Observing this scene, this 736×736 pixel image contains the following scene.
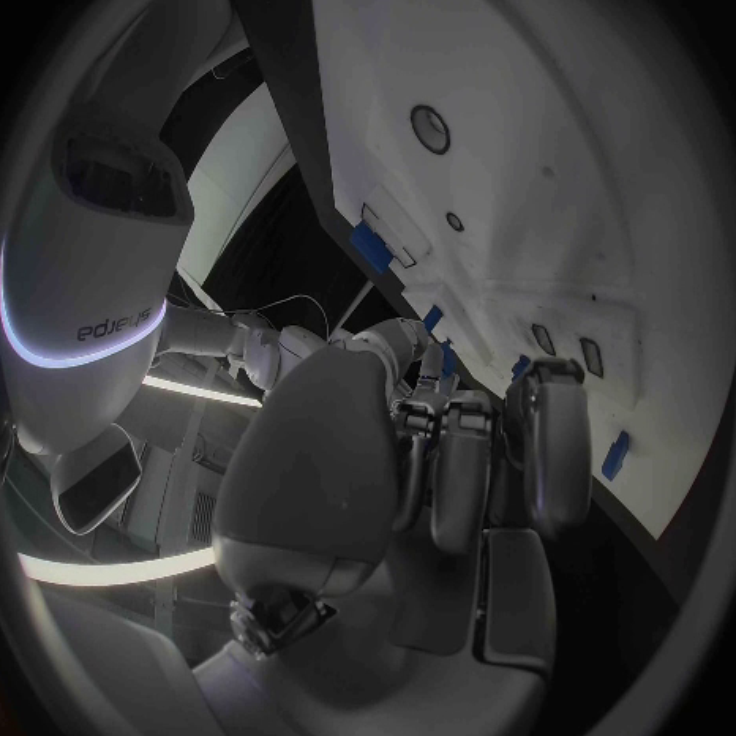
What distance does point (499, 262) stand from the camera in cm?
10.7

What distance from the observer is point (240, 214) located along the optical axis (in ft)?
3.914

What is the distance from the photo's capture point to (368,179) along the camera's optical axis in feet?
0.566

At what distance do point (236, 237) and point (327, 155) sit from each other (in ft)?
4.807

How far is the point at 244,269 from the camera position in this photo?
130.6 centimetres

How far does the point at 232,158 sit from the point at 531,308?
1.582 metres

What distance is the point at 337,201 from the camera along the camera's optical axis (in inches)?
11.37

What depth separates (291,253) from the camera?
1.260m

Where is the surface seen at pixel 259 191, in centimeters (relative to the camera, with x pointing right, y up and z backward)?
(-72.8, 95.6, -115.8)

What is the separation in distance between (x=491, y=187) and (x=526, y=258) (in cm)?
3.3

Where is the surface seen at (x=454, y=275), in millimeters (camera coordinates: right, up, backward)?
(81, 70, -187)

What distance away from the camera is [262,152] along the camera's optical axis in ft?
3.225

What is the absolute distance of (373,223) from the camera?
0.638 feet

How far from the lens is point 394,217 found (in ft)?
0.565

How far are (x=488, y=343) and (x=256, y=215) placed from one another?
61.64 inches

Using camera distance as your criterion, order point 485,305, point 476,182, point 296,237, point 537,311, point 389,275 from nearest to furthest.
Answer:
point 476,182
point 537,311
point 485,305
point 389,275
point 296,237

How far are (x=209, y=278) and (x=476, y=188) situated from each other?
182.7cm

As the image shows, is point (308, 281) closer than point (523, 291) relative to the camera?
No

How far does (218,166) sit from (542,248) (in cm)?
163.5

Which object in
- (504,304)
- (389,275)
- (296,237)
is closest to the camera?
(504,304)

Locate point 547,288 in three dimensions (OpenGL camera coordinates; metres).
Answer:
(0.102, 0.037, -0.094)

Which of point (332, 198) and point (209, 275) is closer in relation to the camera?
point (332, 198)

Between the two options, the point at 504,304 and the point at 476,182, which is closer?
the point at 476,182
